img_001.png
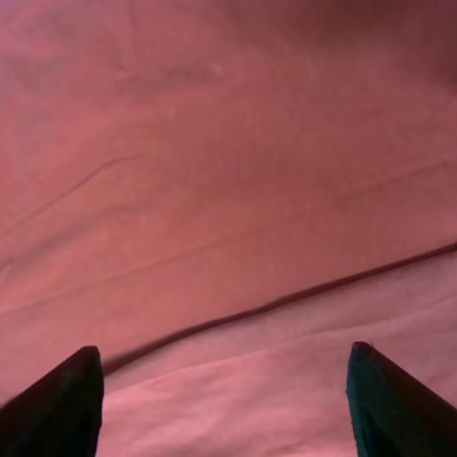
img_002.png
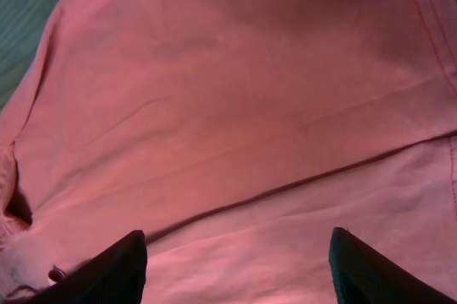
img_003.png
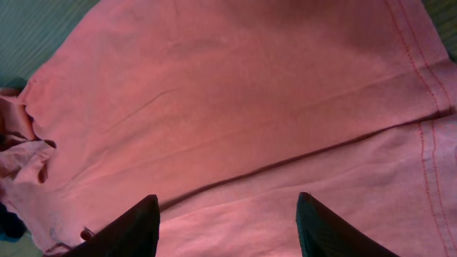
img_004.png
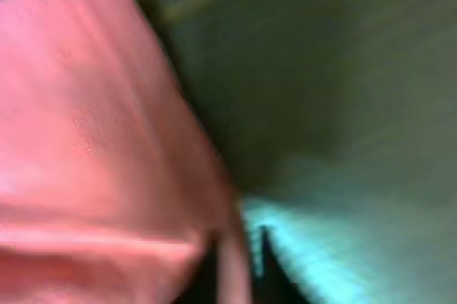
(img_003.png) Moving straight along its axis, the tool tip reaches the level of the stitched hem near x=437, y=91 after 0.080 m.
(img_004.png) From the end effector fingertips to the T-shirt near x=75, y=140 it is 0.078 m.
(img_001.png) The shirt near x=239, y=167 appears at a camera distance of 0.212 m.
